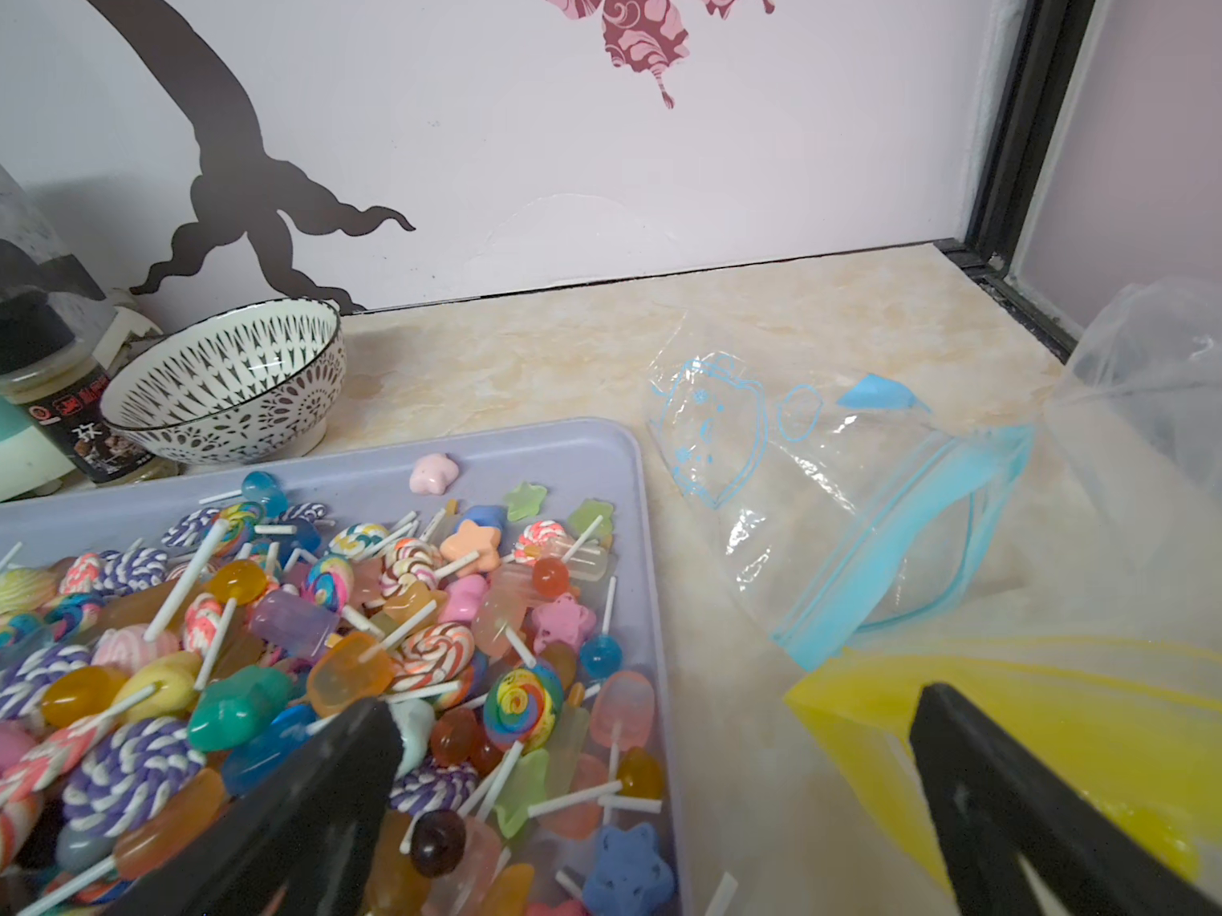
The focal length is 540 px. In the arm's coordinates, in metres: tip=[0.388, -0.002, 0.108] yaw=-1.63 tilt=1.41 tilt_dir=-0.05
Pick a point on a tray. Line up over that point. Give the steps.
Tray: at (579, 456)
Where the gripper would land: (691, 908)
Offset right in the image: about -0.053 m
Offset up in the image: about 0.187 m
Image right, in the arm's axes = (cos(yaw), sin(yaw)) = (cos(-1.63), sin(-1.63)) = (-0.059, -0.998)
Image up, in the arm's axes = (-sin(yaw), cos(yaw)) = (0.998, -0.059)
Move = offset right * image right + offset up * image up = -0.053 * (-0.059, -0.998) + 0.187 * (0.998, -0.059) = (0.190, 0.042) m
Target = tip + move = (0.388, -0.002) + (0.190, 0.042) = (0.578, 0.040) m
Length of the move = sqrt(0.190^2 + 0.042^2) = 0.195 m
Lined up already (within 0.02 m)? 0.195 >= 0.02, so no
